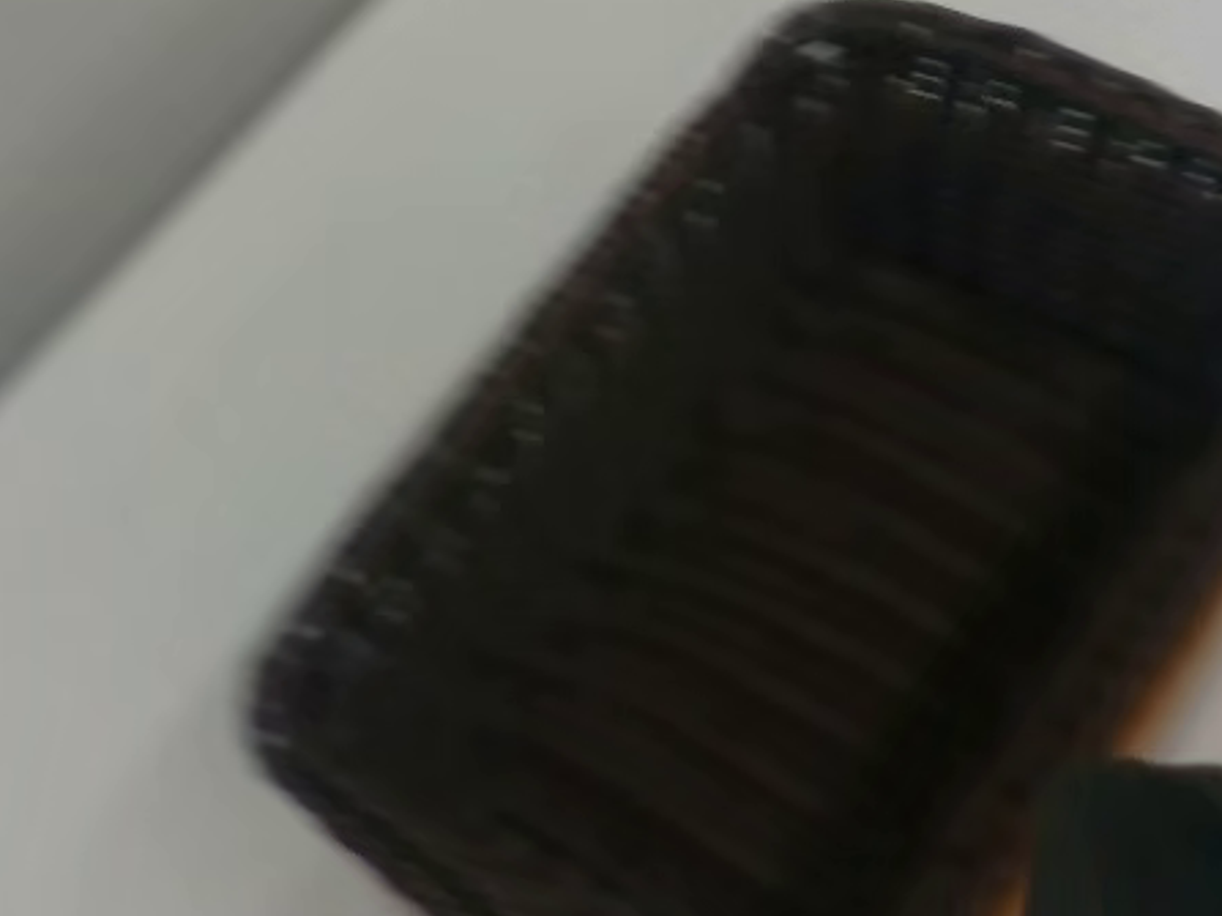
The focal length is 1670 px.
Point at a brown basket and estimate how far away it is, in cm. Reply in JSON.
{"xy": [824, 523], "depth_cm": 55.2}
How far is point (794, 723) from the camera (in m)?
0.525
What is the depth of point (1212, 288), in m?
0.495
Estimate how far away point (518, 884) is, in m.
0.437
